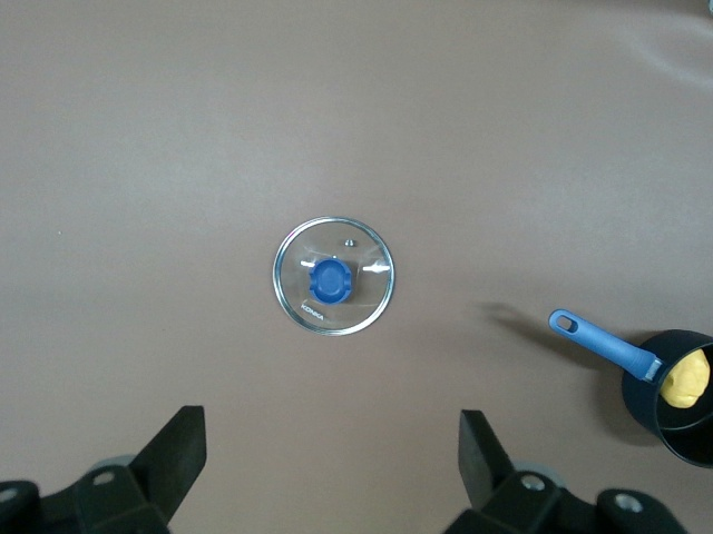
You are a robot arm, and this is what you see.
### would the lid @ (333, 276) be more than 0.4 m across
No.

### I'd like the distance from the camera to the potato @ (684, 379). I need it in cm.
Approximately 56.4 cm.

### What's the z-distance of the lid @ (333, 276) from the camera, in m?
Approximately 0.569 m.

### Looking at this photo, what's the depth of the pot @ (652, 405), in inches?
Approximately 21.8 in.

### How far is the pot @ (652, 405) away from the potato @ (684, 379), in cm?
Approximately 6.0 cm.

